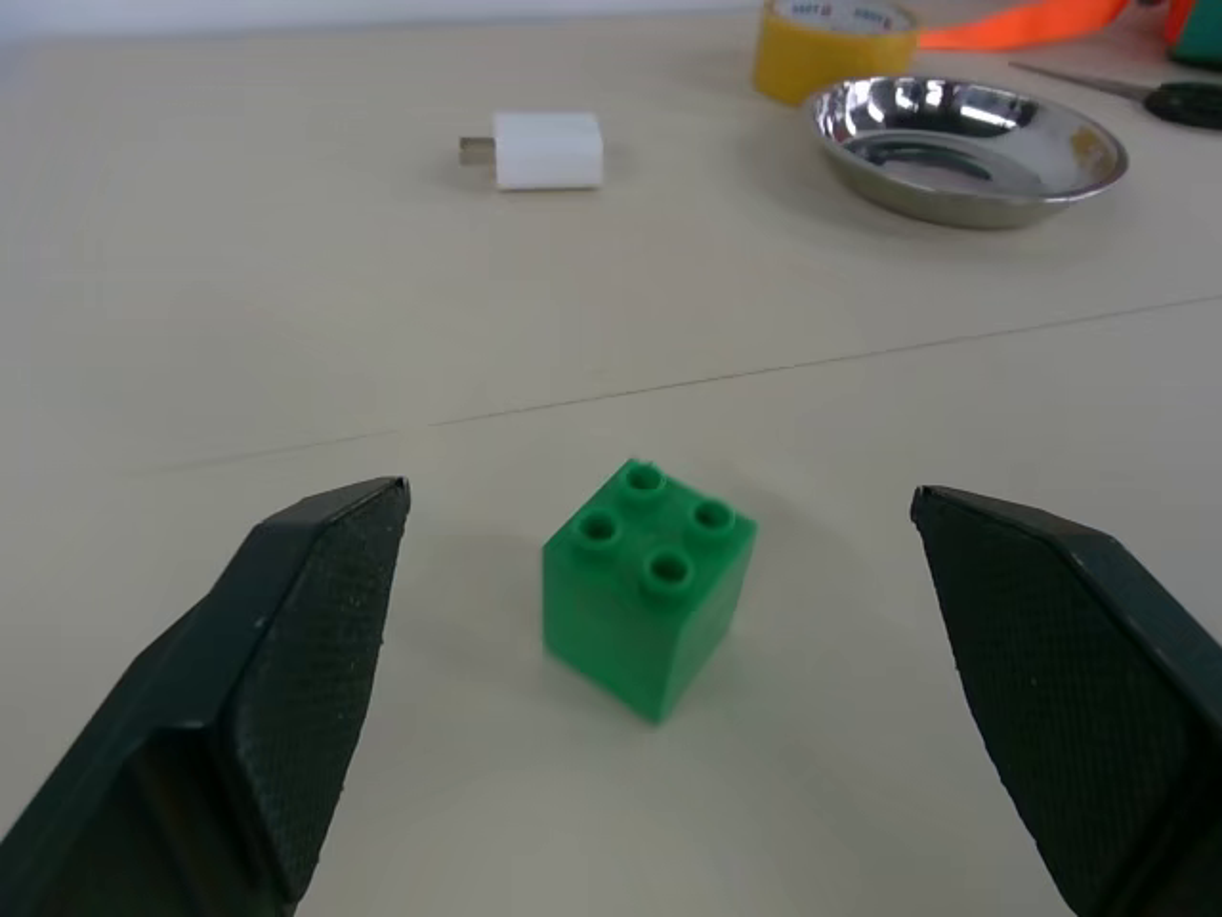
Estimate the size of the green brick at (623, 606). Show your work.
Actual size ≈ 4.9 cm
Edge pixels: (579, 671), (703, 492)
Size in pixels = √((703 - 579)² + (671 - 492)²) = 218 px
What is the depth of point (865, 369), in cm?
25.6
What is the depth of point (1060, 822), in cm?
7.0
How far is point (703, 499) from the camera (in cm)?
15.9
